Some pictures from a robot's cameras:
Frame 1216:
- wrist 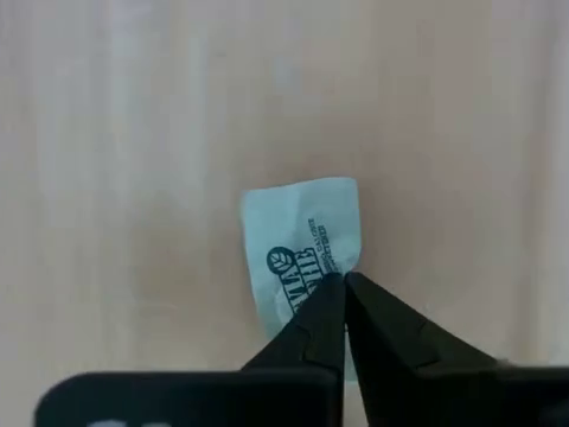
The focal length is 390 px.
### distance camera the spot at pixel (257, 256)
11.1cm

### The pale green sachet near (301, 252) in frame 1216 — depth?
11.0cm

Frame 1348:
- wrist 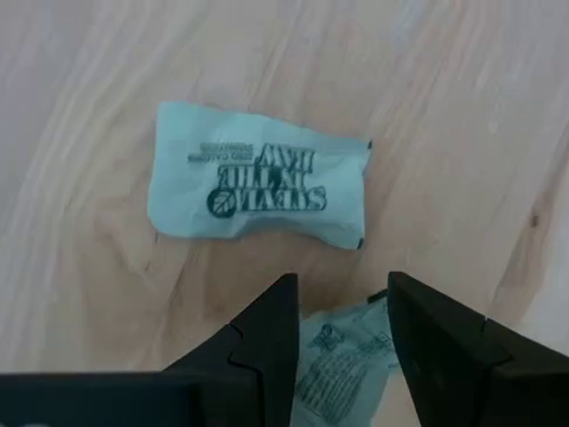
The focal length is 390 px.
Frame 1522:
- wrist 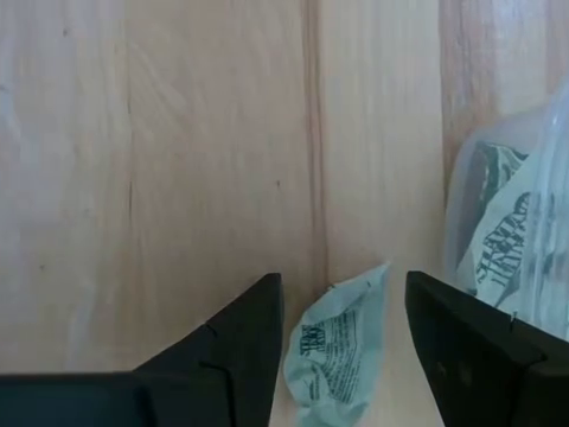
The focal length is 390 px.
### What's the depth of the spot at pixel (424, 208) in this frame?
12.3cm

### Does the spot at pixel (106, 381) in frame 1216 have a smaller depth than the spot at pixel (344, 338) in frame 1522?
yes

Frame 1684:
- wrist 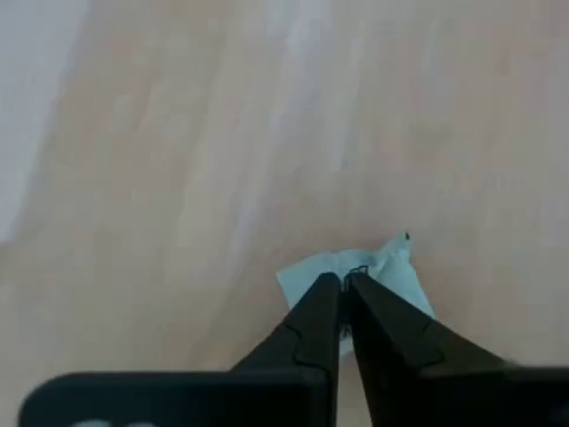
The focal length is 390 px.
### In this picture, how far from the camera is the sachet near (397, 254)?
11.8cm

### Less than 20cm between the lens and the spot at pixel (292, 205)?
yes

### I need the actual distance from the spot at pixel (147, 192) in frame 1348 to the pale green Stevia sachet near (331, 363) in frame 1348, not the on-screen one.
7.1cm

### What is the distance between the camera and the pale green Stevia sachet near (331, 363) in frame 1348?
10.9cm

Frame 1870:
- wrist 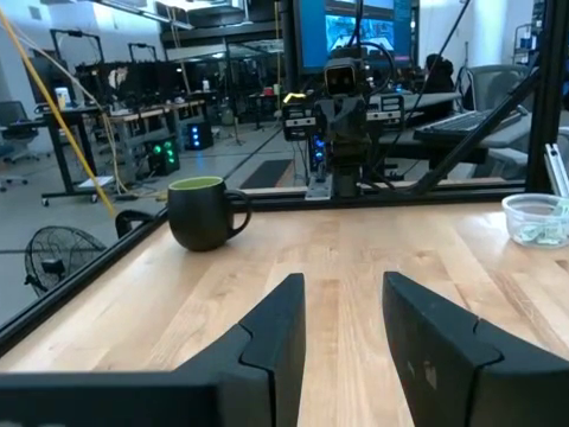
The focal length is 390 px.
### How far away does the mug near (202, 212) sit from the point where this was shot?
58.7cm

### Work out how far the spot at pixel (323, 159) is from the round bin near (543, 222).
42.0cm

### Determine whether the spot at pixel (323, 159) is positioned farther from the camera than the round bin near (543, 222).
yes

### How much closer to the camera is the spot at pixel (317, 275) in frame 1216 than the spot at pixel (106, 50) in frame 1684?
2.1cm

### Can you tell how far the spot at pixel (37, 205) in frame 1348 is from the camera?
10.5cm

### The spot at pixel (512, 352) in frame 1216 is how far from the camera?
12.0cm

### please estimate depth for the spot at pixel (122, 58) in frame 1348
10.5cm

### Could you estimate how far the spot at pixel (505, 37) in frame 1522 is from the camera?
12.9cm

